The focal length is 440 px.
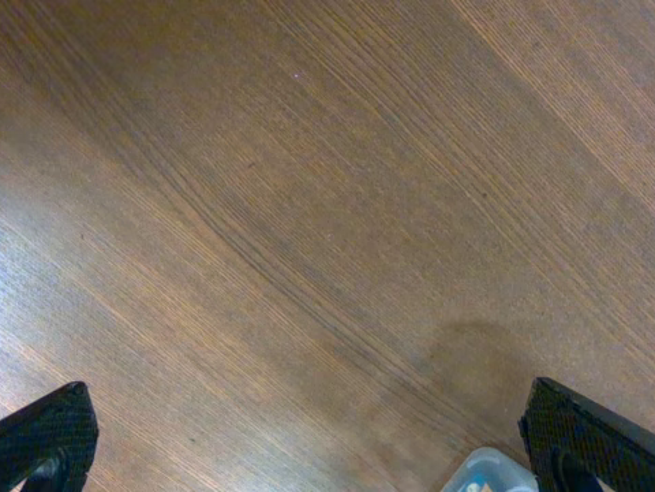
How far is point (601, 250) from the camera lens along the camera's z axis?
0.40 m

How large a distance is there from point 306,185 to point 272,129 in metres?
0.05

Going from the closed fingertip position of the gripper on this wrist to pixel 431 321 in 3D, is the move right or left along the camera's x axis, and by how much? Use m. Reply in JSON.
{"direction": "right", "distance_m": 0.096}

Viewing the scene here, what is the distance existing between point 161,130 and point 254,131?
0.247 feet

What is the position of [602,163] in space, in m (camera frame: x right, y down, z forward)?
(0.240, -0.072, 0.391)

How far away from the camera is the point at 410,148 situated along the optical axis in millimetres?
375

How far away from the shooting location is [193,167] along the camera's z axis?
36.2 centimetres

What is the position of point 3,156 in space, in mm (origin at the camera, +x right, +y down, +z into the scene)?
(-263, -72, 348)

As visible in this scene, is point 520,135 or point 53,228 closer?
point 53,228

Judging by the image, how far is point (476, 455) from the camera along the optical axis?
410mm

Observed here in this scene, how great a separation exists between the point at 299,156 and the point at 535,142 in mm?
203

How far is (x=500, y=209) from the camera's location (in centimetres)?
38.8

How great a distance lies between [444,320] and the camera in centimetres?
39.4

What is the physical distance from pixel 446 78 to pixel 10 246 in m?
0.39

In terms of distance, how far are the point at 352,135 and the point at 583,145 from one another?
0.661 feet

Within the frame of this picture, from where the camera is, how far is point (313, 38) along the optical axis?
0.36 m

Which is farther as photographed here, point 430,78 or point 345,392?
point 345,392

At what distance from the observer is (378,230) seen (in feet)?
1.25

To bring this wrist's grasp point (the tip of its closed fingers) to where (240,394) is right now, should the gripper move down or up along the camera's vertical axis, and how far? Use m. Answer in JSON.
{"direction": "down", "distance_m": 0.096}

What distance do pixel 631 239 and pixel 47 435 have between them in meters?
0.46

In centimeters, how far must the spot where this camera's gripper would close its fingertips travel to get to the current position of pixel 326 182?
29.1

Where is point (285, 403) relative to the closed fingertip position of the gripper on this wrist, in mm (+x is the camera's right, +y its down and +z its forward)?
(-33, 106, 296)

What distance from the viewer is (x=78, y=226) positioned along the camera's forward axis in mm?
359

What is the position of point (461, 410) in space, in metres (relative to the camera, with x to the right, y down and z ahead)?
(0.122, 0.150, 0.406)
